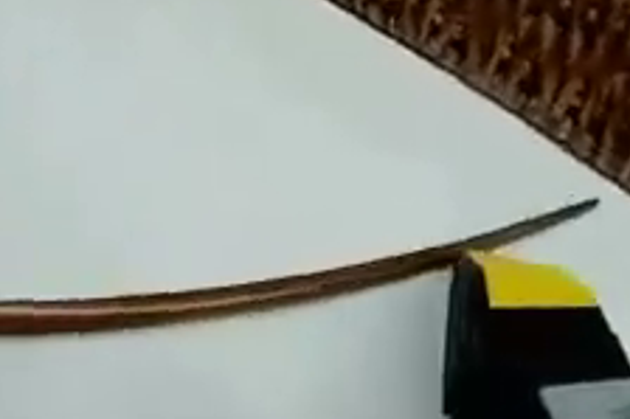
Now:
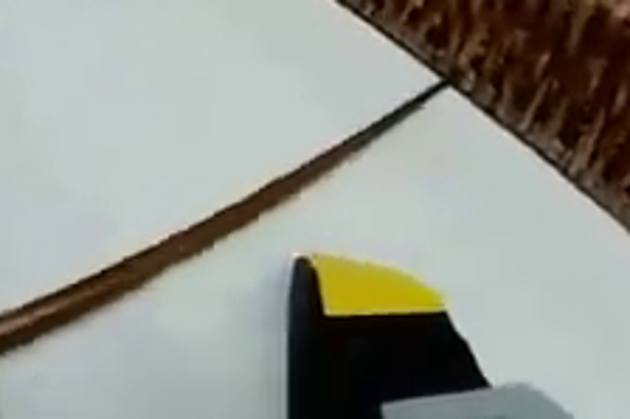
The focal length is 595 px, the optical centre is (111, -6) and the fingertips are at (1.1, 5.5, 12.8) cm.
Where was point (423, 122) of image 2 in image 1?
[523, 178]
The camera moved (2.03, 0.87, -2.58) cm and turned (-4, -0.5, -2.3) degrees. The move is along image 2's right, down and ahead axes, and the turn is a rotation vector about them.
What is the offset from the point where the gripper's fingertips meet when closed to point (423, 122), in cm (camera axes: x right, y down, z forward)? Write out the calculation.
Same point in image 1: (523, 178)
Lens distortion: too large to triangulate
Depth by eye ~ 15.9 cm
Right of the camera ~ 9.4 cm
Down from the camera ~ 3.9 cm
Offset = (right, down, depth) - fingertips = (9.4, 3.9, 15.9) - (1.1, 5.5, 12.8) = (8.3, -1.6, 3.1) cm
Is that point where the fingertips would close? no
